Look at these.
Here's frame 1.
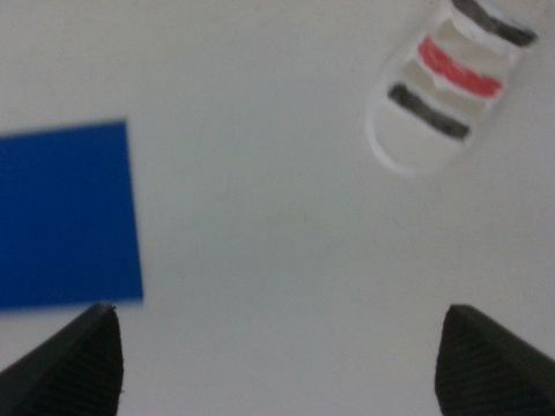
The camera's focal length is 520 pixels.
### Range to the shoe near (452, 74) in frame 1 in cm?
Approximately 23.1 centimetres

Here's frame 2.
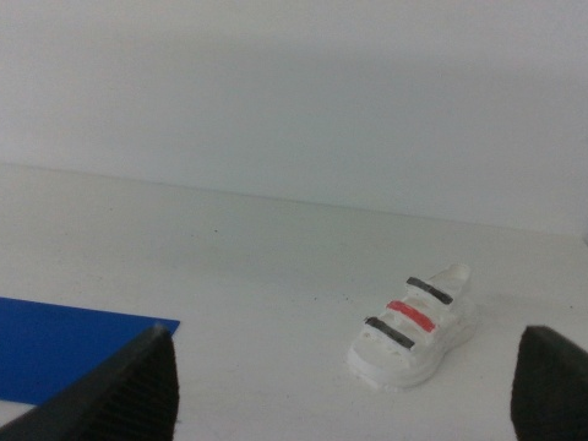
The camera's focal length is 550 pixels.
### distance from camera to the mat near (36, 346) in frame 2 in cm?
Approximately 39.7 centimetres

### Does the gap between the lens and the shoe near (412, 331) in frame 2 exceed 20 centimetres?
Yes

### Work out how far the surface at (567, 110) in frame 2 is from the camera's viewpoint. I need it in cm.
Approximately 57.9 centimetres

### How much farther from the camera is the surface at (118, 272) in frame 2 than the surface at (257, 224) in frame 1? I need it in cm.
20.8 centimetres

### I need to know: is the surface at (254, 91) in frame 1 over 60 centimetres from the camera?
No

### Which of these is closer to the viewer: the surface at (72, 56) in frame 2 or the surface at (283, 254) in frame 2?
The surface at (283, 254) in frame 2

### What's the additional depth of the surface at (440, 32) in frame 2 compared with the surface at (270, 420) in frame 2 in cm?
Approximately 22.4 centimetres

